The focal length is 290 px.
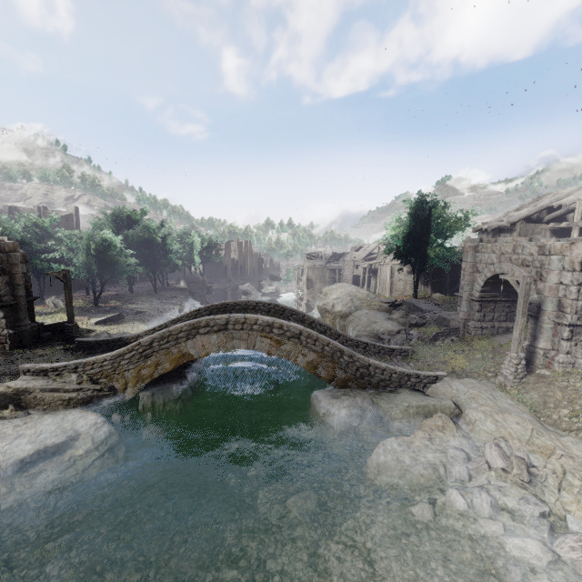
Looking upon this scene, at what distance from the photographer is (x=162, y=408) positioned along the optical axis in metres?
14.1

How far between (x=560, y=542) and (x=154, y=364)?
14.7 meters

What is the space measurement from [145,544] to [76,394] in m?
7.19

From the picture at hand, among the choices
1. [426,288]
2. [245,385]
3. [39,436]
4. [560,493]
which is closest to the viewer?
[560,493]

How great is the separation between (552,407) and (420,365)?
244 inches

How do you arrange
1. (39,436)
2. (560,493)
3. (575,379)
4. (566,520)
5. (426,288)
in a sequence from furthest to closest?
(426,288), (575,379), (39,436), (560,493), (566,520)

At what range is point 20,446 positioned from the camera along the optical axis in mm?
10242

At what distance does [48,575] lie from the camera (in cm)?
727

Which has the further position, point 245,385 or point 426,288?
point 426,288

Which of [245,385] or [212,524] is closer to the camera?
[212,524]

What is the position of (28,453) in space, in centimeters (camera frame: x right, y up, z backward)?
(-912, -564, -1012)

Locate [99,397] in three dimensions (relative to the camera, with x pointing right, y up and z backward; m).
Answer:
(-8.61, -4.80, -13.09)

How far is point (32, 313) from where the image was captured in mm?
18469

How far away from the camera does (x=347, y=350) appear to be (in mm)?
14031

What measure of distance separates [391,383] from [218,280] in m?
69.1

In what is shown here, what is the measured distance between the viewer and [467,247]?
19.4m

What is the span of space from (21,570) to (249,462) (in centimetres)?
649

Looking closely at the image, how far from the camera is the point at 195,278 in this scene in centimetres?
5406

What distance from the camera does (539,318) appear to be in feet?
45.9

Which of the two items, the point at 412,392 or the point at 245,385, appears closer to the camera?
the point at 412,392

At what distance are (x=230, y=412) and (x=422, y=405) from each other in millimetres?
8952

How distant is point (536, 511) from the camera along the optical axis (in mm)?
7766

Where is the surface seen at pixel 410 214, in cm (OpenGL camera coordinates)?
(1357, 872, -3303)
